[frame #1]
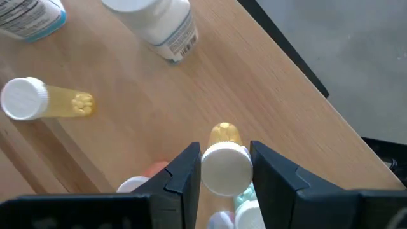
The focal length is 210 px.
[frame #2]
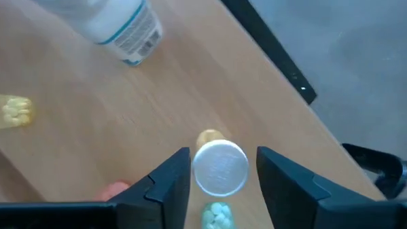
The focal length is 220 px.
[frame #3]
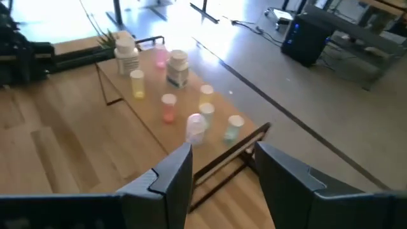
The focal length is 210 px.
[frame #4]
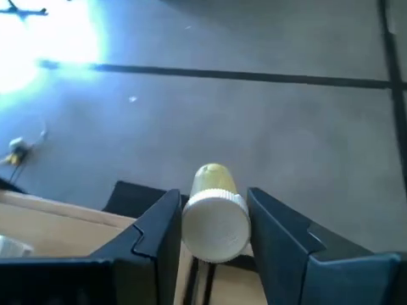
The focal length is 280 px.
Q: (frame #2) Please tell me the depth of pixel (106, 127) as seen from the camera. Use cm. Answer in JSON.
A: {"result_cm": 16.3}
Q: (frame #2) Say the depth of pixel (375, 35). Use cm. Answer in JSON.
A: {"result_cm": 116.5}
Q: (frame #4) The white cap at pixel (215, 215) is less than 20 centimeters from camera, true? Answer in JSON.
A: {"result": true}
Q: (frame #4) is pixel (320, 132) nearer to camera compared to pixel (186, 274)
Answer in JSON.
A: {"result": false}
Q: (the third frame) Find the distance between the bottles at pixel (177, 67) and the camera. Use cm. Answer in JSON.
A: {"result_cm": 45.9}
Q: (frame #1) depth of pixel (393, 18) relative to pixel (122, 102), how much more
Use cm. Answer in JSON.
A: {"result_cm": 94.8}
